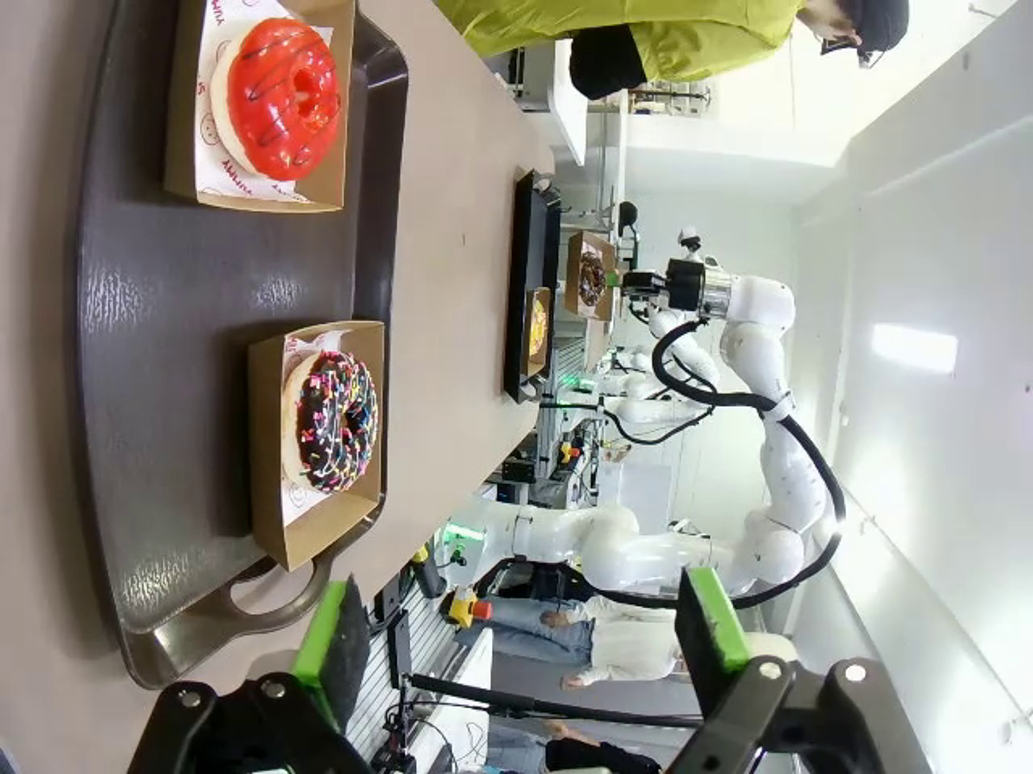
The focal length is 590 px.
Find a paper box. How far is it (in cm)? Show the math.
Pixel: (533, 362)
Edge pixels: (533, 375), (540, 287)
Span in pixels = √((540 − 533)² + (375 − 287)²) = 88 px
Physical span ≈ 16.3 cm
Distance from the camera = focal length × physical span ÷ span in pixels = 590 × 16.3 ÷ 88 = 109.3 cm
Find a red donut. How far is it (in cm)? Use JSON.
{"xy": [275, 79], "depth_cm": 24.4}
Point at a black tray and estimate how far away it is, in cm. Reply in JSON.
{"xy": [184, 281], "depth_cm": 26.1}
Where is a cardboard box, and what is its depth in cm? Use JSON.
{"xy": [288, 540], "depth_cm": 34.4}
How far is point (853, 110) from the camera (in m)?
3.431
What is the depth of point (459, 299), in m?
0.687
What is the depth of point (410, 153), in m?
0.507
